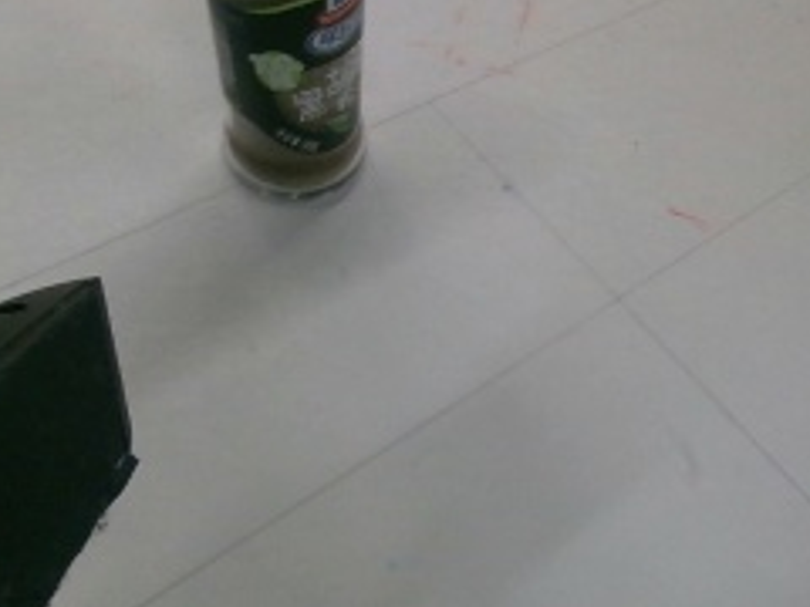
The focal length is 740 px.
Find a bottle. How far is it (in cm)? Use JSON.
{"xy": [288, 11], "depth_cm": 16.1}
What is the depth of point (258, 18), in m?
0.16
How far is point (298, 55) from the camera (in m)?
0.17
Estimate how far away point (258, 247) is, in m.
0.20
